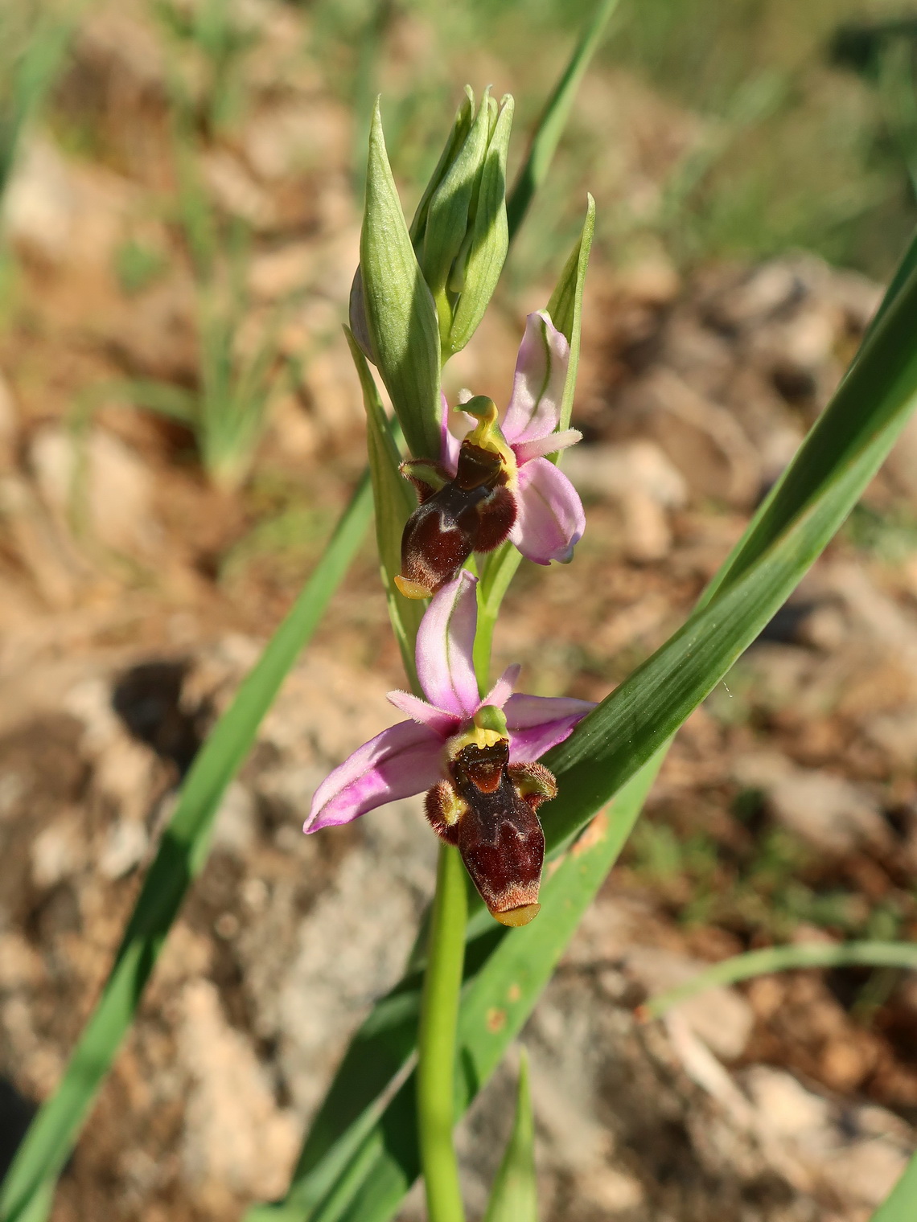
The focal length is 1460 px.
Input: How far away does the green bract at column 399, row 305 sit from the point where this was shot in cm?
Output: 10.5 cm.
Input: what depth is the spot at column 614, row 824 at
Give it in cm.
Output: 12.5 cm.
Input: The spot at column 474, row 118 is how far from the camera in cm?
Output: 10.9 cm.
